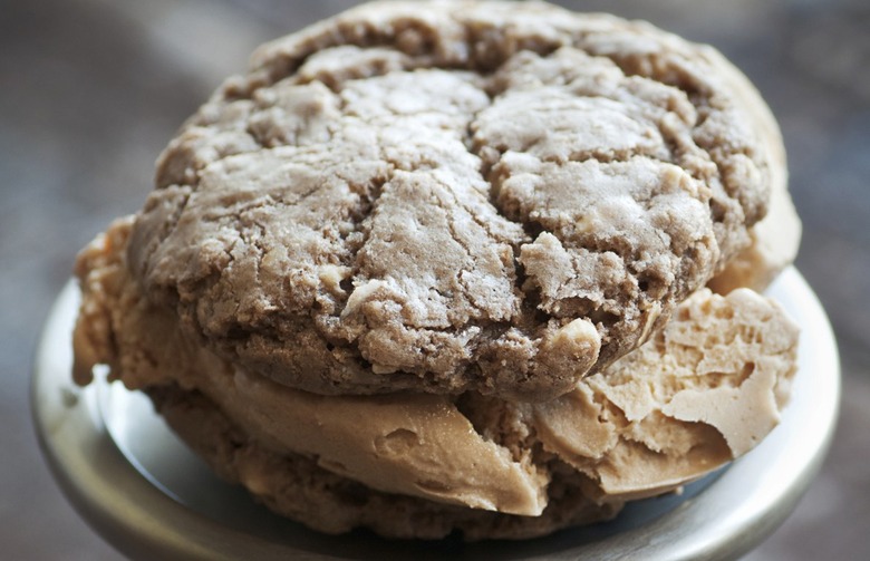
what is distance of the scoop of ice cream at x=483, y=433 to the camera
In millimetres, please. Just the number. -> 186
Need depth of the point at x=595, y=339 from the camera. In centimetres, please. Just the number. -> 17.6
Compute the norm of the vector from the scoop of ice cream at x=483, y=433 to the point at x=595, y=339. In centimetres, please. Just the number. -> 2.0
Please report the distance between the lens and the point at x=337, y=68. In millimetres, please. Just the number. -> 211
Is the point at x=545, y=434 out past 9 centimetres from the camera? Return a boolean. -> true
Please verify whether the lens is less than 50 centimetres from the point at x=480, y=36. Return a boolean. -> true
